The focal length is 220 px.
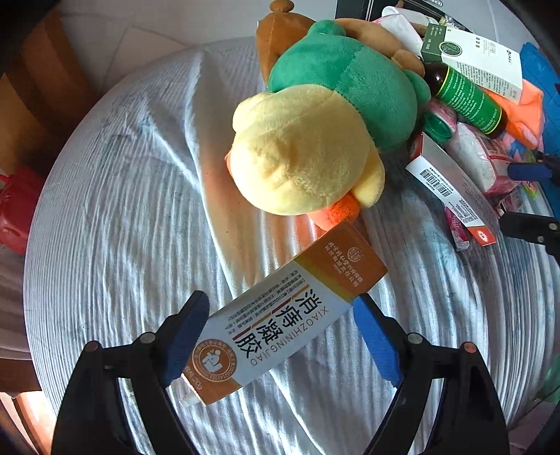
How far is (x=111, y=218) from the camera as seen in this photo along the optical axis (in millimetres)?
171

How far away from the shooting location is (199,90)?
0.758 ft

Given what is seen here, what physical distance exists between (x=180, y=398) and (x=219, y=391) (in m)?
0.07

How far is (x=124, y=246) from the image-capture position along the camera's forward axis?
0.527ft

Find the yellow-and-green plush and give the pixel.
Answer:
(315, 139)

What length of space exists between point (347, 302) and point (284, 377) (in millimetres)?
71

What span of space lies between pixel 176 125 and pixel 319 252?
0.720ft

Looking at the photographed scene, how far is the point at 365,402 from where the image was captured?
119 millimetres

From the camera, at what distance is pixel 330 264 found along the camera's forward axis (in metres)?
0.12

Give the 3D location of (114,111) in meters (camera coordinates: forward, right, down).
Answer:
(0.238, -0.282, -0.215)

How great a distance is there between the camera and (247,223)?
0.544 ft

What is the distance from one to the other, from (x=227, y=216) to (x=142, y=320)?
11.2cm

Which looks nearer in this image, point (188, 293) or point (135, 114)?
point (188, 293)

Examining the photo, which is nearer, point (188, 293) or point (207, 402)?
point (207, 402)

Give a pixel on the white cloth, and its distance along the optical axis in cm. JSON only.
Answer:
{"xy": [122, 217], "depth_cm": 17.1}

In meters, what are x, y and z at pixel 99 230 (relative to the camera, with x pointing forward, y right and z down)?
(0.166, -0.187, -0.006)

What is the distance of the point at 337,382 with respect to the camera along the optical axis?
0.414 feet

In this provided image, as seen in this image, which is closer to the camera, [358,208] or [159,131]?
[358,208]

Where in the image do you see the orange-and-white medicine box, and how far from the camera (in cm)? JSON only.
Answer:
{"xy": [280, 315], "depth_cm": 11.1}

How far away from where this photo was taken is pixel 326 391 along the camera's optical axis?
0.12 m
